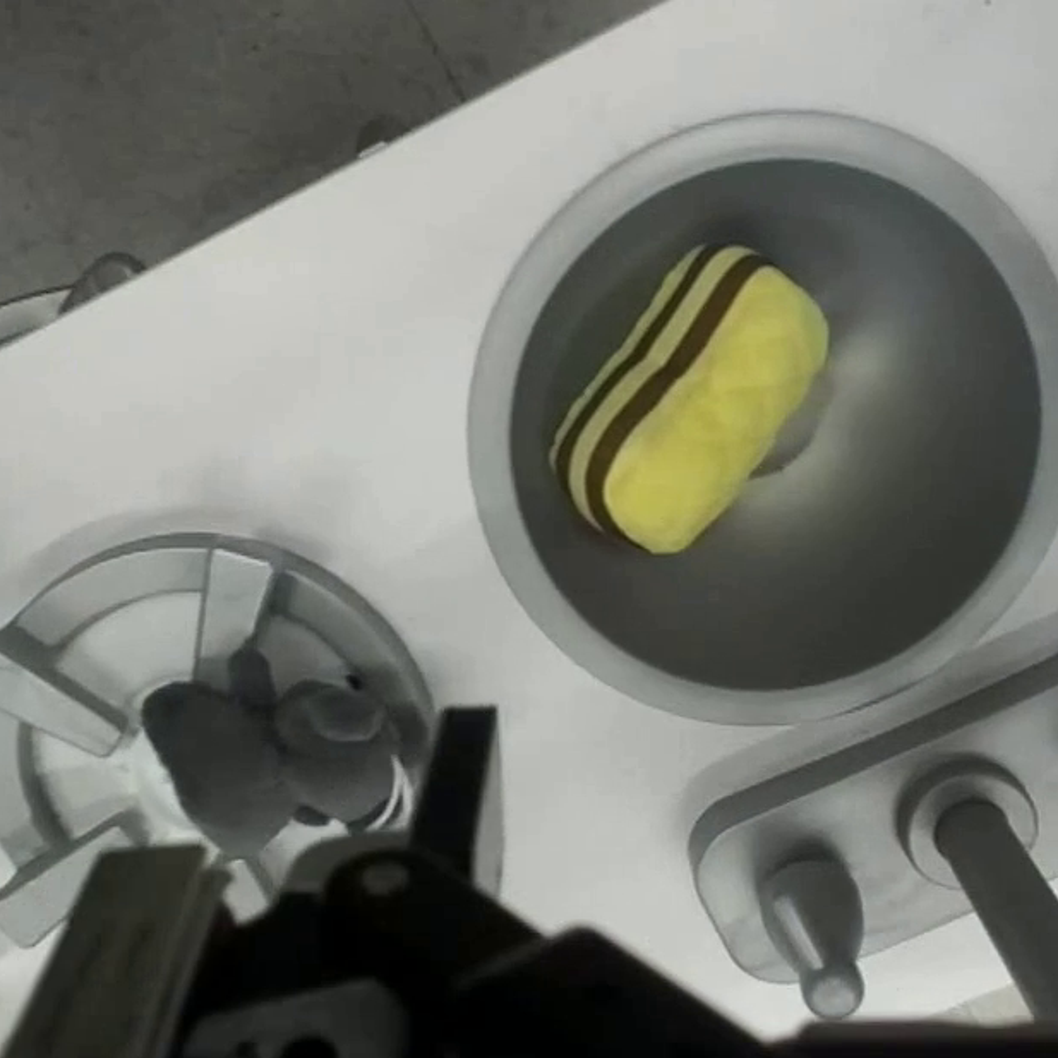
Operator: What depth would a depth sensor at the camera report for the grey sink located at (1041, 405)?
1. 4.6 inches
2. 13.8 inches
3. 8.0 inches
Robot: 2.
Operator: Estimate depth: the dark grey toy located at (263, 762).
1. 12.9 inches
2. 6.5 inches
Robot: 1.
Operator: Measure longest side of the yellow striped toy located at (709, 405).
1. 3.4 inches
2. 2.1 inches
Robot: 1.
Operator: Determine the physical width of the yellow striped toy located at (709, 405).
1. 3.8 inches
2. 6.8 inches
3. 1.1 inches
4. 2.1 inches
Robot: 4.
